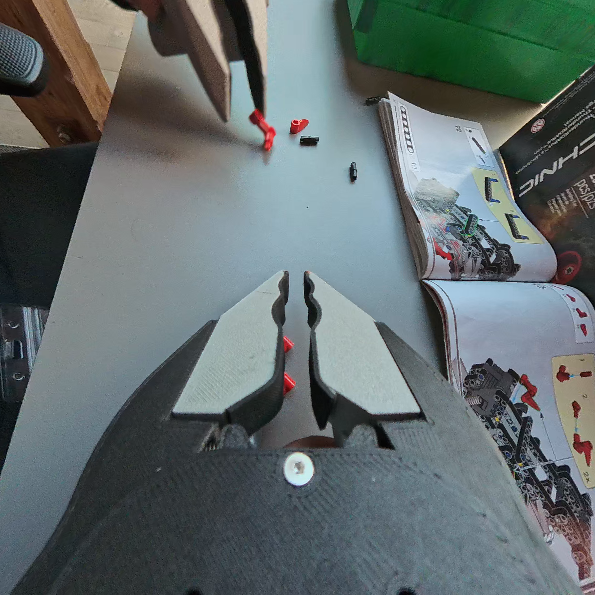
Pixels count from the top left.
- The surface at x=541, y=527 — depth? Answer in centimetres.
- About 14.9 cm
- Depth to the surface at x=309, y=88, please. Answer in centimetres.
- About 24.5 cm
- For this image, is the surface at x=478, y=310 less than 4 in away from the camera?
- No
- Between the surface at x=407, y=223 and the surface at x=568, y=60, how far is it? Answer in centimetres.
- About 29.9 cm
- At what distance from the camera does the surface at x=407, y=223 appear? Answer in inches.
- About 8.2 in
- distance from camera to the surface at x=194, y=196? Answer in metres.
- About 0.179 m
